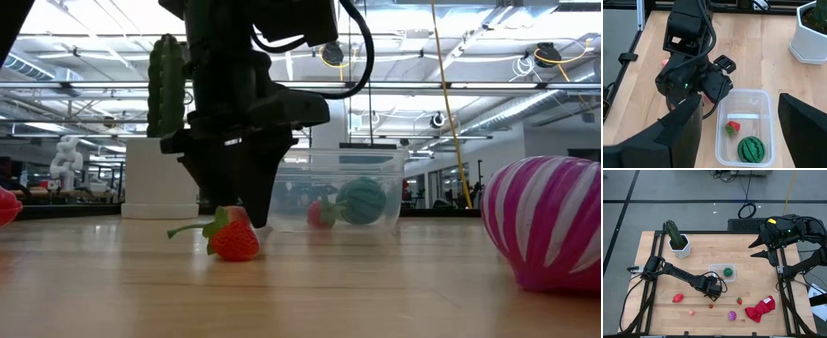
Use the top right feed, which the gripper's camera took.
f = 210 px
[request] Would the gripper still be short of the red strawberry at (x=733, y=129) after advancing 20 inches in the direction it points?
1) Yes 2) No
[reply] 2) No
